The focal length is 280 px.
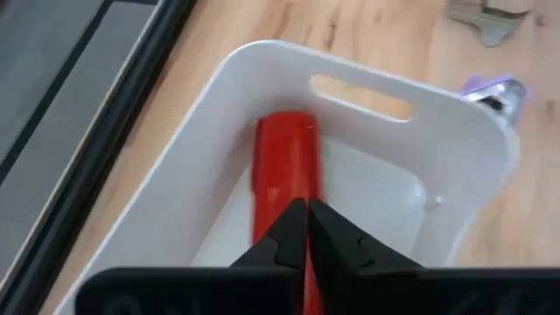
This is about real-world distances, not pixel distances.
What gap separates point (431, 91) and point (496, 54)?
139mm

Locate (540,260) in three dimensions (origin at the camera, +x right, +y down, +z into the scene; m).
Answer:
(0.149, 0.057, 0.162)

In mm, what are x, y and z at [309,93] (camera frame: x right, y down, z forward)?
(16, -39, 165)

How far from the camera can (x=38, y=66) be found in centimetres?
142.6

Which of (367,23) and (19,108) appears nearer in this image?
(367,23)

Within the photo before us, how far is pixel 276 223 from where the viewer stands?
0.266 ft

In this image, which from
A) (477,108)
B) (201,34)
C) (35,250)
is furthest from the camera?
(201,34)

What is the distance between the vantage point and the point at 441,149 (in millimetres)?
148

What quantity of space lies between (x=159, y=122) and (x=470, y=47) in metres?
0.258

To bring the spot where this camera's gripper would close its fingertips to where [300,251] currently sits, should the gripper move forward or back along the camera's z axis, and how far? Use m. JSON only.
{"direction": "back", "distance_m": 0.044}

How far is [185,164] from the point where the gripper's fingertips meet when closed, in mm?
75

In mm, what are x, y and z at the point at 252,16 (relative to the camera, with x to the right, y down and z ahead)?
(-28, -138, 269)

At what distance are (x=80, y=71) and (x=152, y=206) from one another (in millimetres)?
1612

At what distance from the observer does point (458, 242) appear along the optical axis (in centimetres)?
12.5

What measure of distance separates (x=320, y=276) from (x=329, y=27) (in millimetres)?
225

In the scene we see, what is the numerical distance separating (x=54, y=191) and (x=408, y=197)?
26.2 centimetres

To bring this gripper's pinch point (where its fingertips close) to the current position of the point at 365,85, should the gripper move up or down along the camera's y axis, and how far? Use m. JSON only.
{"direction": "up", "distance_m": 0.057}

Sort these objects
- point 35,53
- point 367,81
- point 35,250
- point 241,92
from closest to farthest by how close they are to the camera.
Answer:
point 367,81
point 241,92
point 35,250
point 35,53

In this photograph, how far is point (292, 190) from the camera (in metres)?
0.145

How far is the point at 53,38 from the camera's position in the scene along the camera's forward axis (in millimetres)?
1484

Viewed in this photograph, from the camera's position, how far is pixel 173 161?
14.2 centimetres

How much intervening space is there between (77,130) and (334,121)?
142.3cm

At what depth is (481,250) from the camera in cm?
16.8

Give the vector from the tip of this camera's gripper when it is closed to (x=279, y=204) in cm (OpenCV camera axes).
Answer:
(-1.1, 0.3, 3.3)

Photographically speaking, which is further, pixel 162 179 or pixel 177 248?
pixel 177 248

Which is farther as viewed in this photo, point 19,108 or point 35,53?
point 35,53

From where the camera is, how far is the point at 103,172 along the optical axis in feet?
0.756
